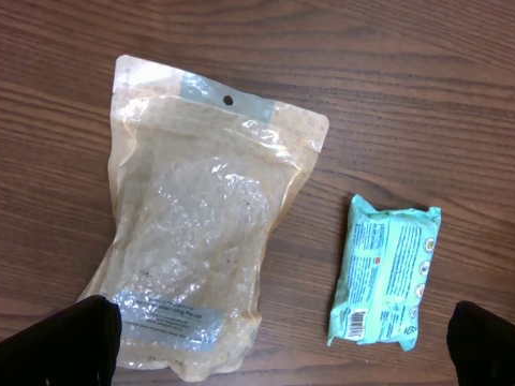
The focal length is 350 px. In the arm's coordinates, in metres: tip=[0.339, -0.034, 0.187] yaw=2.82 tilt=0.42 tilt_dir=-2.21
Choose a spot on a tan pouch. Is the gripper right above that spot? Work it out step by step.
Tan pouch: pixel (218, 146)
Where the gripper would land: (246, 227)
Offset right in the picture ≈ -0.021 m
Offset up in the picture ≈ 0.058 m
Picture right, in the arm's axes = (cos(yaw), sin(yaw)) = (cos(2.82), sin(2.82)) = (-0.949, 0.316)
Picture up, in the arm's axes = (-sin(yaw), cos(yaw)) = (-0.316, -0.949)
Move = offset right · picture right + offset up · picture up = -0.021 · (-0.949, 0.316) + 0.058 · (-0.316, -0.949) = (0.002, -0.062) m
New position = tip + move = (0.339, -0.034) + (0.002, -0.062) = (0.341, -0.096) m
Distance to move = √(0.002² + (-0.062)²) = 0.062 m
Lined up (within 0.02 m)? 0.062 ≥ 0.02, so no
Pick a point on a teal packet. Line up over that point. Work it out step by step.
Teal packet: pixel (392, 235)
Where the gripper would land: (246, 227)
Offset right in the picture ≈ 0.114 m
Offset up in the picture ≈ -0.007 m
Picture right, in the arm's axes = (cos(yaw), sin(yaw)) = (cos(2.82), sin(2.82)) = (-0.949, 0.316)
Picture up, in the arm's axes = (-sin(yaw), cos(yaw)) = (-0.316, -0.949)
Move = offset right · picture right + offset up · picture up = 0.114 · (-0.949, 0.316) + (-0.007) · (-0.316, -0.949) = (-0.106, 0.043) m
New position = tip + move = (0.339, -0.034) + (-0.106, 0.043) = (0.233, 0.009) m
Distance to move = √((-0.106)² + 0.043²) = 0.114 m
Already lined up (within 0.02 m)? 0.114 ≥ 0.02, so no
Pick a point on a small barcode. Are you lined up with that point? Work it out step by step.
Small barcode: pixel (356, 323)
Where the gripper would land: (246, 227)
Offset right in the picture ≈ 0.092 m
Offset up in the picture ≈ -0.083 m
Picture right, in the arm's axes = (cos(yaw), sin(yaw)) = (cos(2.82), sin(2.82)) = (-0.949, 0.316)
Picture up, in the arm's axes = (-sin(yaw), cos(yaw)) = (-0.316, -0.949)
Move = offset right · picture right + offset up · picture up = 0.092 · (-0.949, 0.316) + (-0.083) · (-0.316, -0.949) = (-0.061, 0.108) m
New position = tip + move = (0.339, -0.034) + (-0.061, 0.108) = (0.278, 0.074) m
Distance to move = √((-0.061)² + 0.108²) = 0.124 m
Lined up (within 0.02 m)? 0.124 ≥ 0.02, so no
